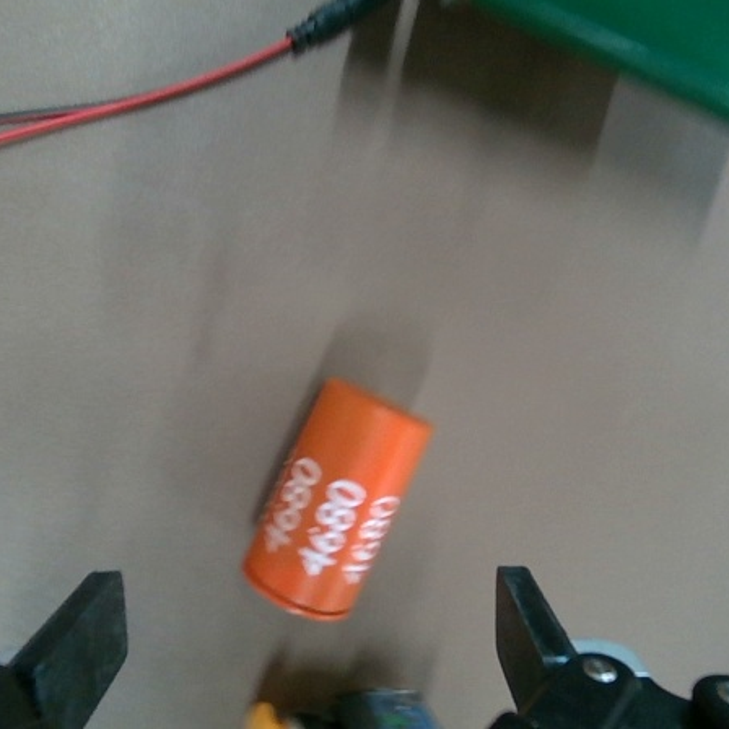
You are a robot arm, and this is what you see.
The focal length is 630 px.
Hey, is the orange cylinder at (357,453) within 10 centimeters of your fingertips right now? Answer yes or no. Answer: yes
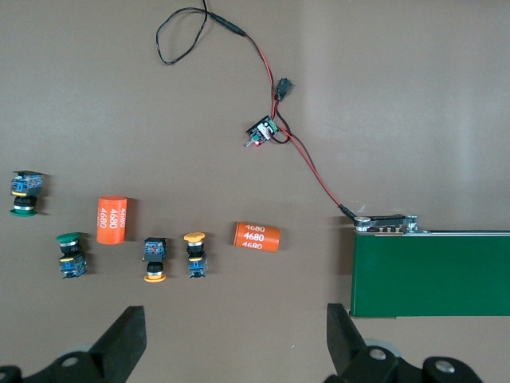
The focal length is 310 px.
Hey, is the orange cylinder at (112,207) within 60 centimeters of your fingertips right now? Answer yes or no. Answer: yes
